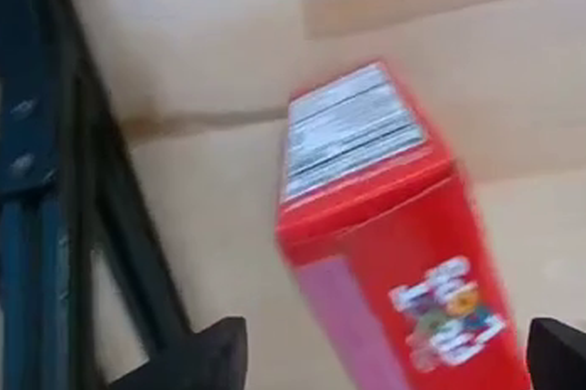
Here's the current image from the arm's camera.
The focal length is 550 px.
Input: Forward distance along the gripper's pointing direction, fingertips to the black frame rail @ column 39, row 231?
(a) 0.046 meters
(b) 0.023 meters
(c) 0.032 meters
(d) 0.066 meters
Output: d
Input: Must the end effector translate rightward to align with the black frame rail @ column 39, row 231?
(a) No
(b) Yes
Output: a
